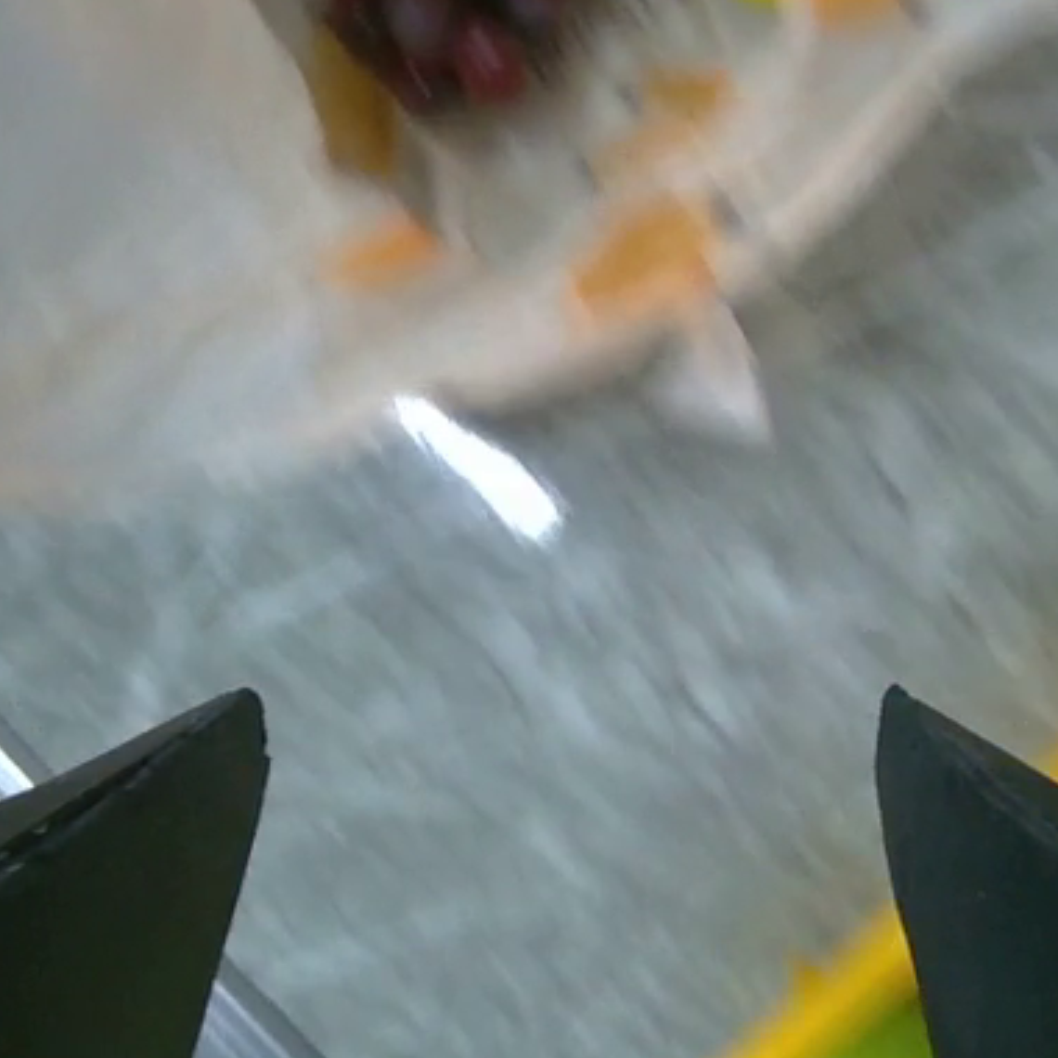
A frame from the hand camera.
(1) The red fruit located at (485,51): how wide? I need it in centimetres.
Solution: Around 2.0 centimeters.
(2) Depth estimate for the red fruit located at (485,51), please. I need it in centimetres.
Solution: Around 29.7 centimeters.
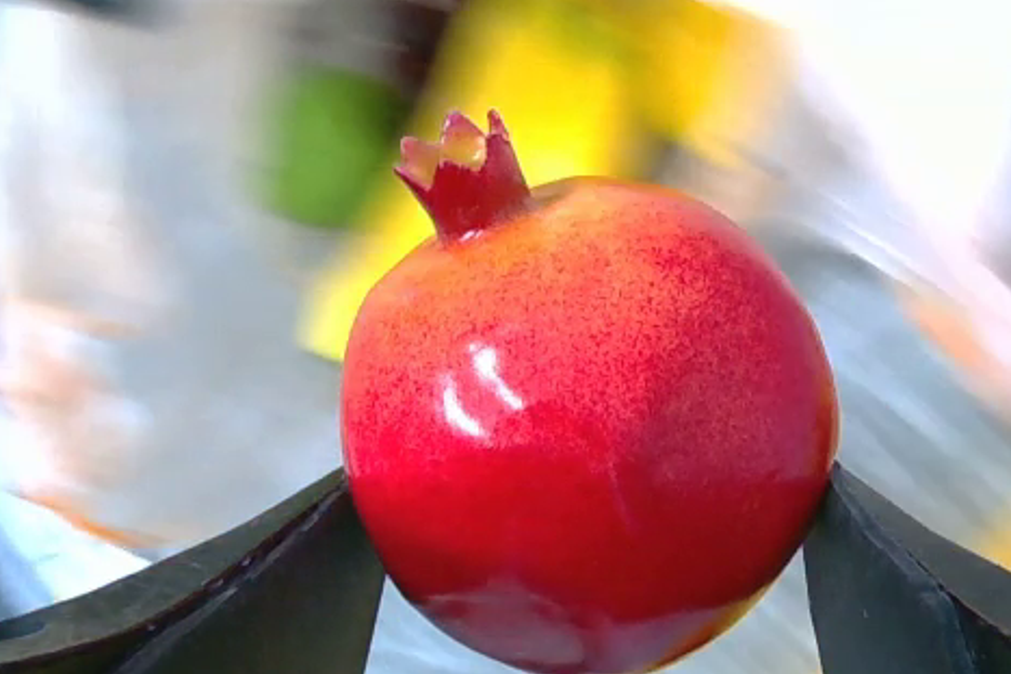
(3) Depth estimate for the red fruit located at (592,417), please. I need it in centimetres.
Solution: Around 10.1 centimeters.
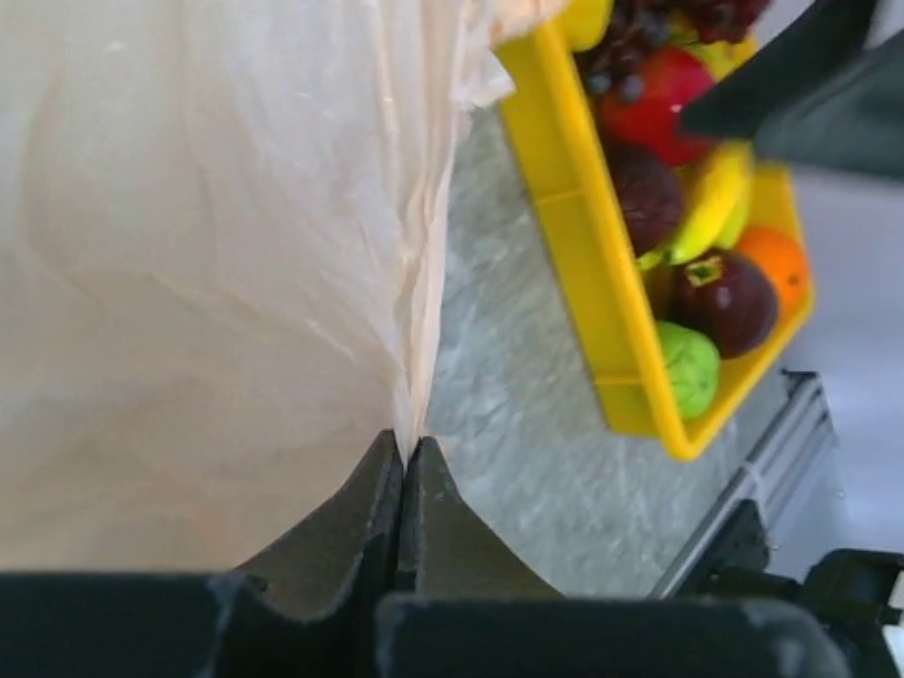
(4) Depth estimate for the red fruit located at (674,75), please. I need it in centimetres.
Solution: Around 46.6 centimeters.
